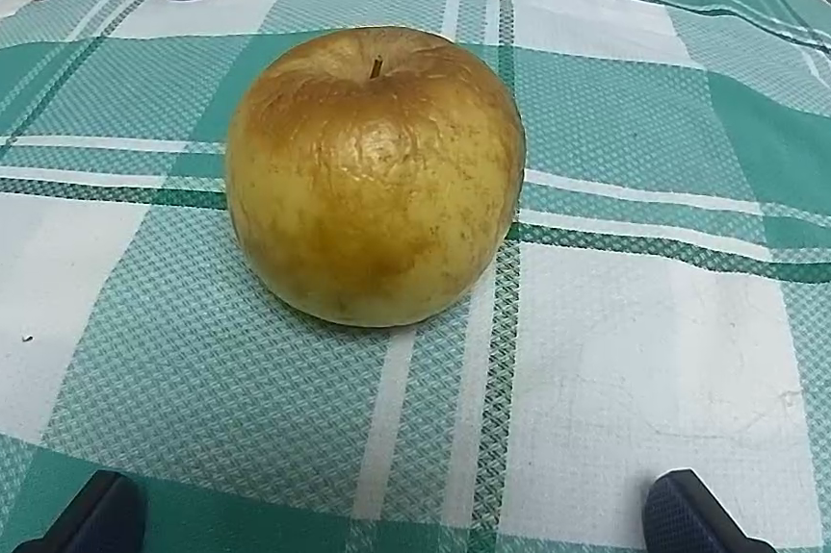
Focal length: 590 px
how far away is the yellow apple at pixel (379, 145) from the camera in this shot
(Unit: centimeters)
Close to 10.0 centimeters.
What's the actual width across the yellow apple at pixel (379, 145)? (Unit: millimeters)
About 59 millimeters.
